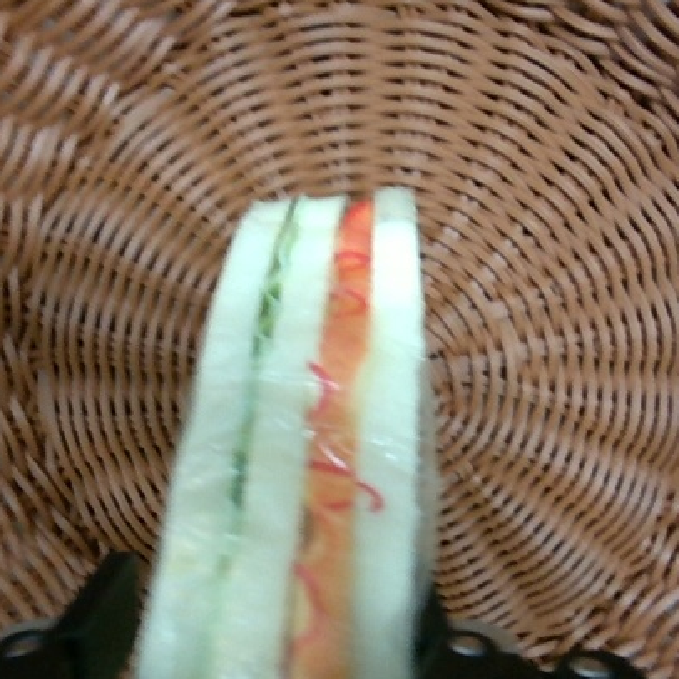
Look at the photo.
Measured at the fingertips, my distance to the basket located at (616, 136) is 15.8 cm.
